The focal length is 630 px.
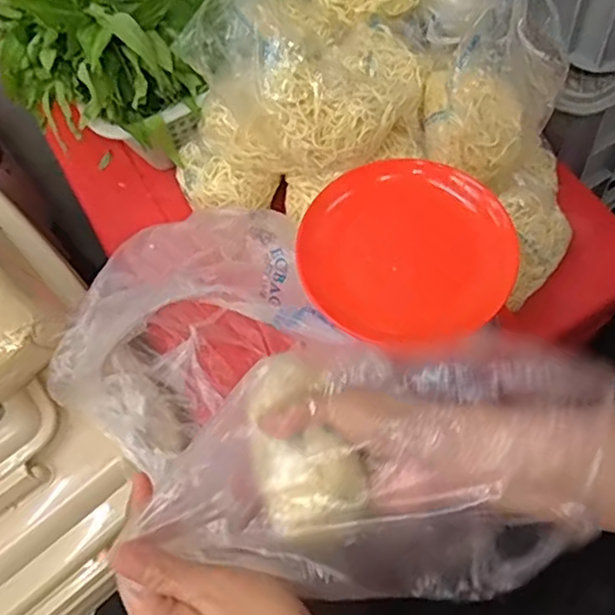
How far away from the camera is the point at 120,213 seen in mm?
728

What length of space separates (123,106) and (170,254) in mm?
178

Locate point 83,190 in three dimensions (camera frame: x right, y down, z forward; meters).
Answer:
(-0.255, -0.137, 0.751)

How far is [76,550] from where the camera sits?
1.864 feet

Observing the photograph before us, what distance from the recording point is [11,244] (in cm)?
70.6

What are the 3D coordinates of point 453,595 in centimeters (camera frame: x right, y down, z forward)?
(9.5, 18.5, 40.4)

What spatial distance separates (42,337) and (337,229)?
0.256 m

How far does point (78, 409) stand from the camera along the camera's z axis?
22.27 inches

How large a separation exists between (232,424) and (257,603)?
106 millimetres

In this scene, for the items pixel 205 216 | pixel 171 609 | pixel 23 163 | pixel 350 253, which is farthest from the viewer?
pixel 23 163

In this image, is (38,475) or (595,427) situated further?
(38,475)

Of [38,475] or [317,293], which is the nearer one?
[317,293]

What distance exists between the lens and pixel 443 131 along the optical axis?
55.5 cm

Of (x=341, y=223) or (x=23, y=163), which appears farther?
(x=23, y=163)

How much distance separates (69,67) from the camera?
2.000ft

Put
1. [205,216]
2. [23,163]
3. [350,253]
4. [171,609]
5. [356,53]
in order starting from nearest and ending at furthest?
[171,609]
[350,253]
[205,216]
[356,53]
[23,163]

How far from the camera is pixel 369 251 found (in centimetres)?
45.1

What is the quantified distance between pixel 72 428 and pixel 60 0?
395mm

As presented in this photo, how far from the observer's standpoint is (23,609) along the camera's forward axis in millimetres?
554

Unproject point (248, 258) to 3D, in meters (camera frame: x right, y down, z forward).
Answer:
(-0.044, -0.039, 0.494)

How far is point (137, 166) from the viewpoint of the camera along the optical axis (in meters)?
0.743

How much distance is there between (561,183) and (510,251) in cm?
25.1

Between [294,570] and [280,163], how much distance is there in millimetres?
375
